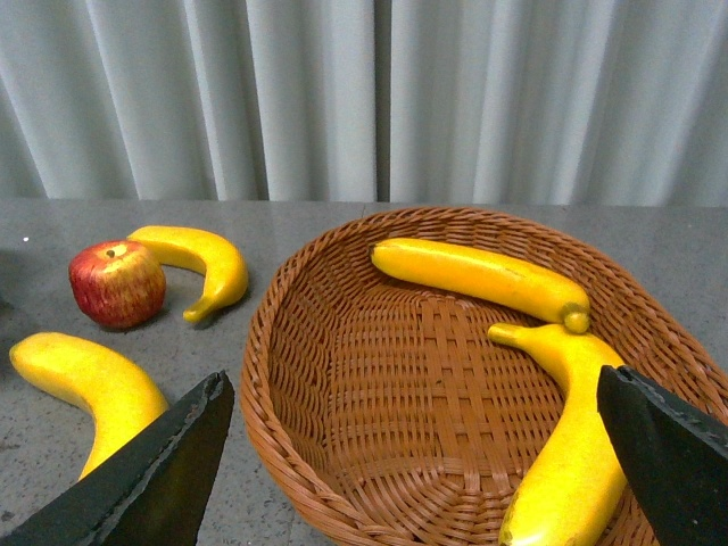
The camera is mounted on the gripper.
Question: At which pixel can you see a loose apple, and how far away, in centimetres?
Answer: [115, 283], 36.0 centimeters

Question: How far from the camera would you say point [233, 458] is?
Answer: 27.4 centimeters

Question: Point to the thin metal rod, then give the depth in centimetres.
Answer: Can't see any thin metal rod

